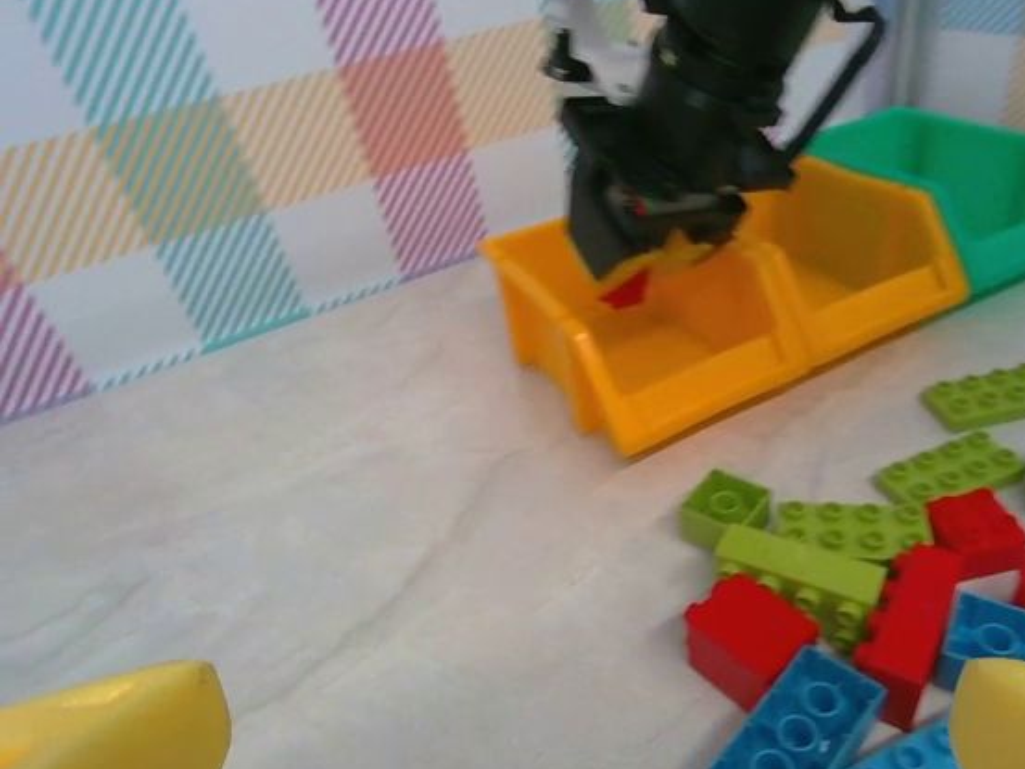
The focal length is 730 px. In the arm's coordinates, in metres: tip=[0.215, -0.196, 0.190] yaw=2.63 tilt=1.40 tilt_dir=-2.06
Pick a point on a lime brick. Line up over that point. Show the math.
Lime brick: at (835, 588)
Going straight down, the gripper lands: below the image
Offset right in the image ≈ 0.080 m
Offset up in the image ≈ 0.133 m
Image right, in the arm's axes = (cos(yaw), sin(yaw)) = (cos(2.63), sin(2.63)) = (-0.872, 0.490)
Image up, in the arm's axes = (-sin(yaw), cos(yaw)) = (-0.490, -0.872)
Move = offset right × image right + offset up × image up = 0.080 × (-0.872, 0.490) + 0.133 × (-0.490, -0.872) = (-0.135, -0.077) m
Target = tip + move = (0.215, -0.196) + (-0.135, -0.077) = (0.080, -0.273) m
Distance to move = √((-0.135)² + (-0.077)²) = 0.155 m
Already lined up (within 0.02 m)? 0.155 ≥ 0.02, so no
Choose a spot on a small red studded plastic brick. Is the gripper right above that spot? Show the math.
Small red studded plastic brick: at (747, 630)
Going straight down, the gripper lands: below the image
Offset right in the image ≈ 0.045 m
Offset up in the image ≈ 0.118 m
Image right, in the arm's axes = (cos(yaw), sin(yaw)) = (cos(2.63), sin(2.63)) = (-0.872, 0.490)
Image up, in the arm's axes = (-sin(yaw), cos(yaw)) = (-0.490, -0.872)
Move = offset right × image right + offset up × image up = 0.045 × (-0.872, 0.490) + 0.118 × (-0.490, -0.872) = (-0.097, -0.081) m
Target = tip + move = (0.215, -0.196) + (-0.097, -0.081) = (0.118, -0.277) m
Distance to move = √((-0.097)² + (-0.081)²) = 0.126 m
Lined up (within 0.02 m)? 0.126 ≥ 0.02, so no
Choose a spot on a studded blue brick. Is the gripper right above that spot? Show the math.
Studded blue brick: at (805, 729)
Going straight down, the gripper lands: below the image
Offset right in the image ≈ 0.059 m
Offset up in the image ≈ 0.086 m
Image right, in the arm's axes = (cos(yaw), sin(yaw)) = (cos(2.63), sin(2.63)) = (-0.872, 0.490)
Image up, in the arm's axes = (-sin(yaw), cos(yaw)) = (-0.490, -0.872)
Move = offset right × image right + offset up × image up = 0.059 × (-0.872, 0.490) + 0.086 × (-0.490, -0.872) = (-0.094, -0.046) m
Target = tip + move = (0.215, -0.196) + (-0.094, -0.046) = (0.121, -0.242) m
Distance to move = √((-0.094)² + (-0.046)²) = 0.105 m
Lined up (within 0.02 m)? 0.105 ≥ 0.02, so no
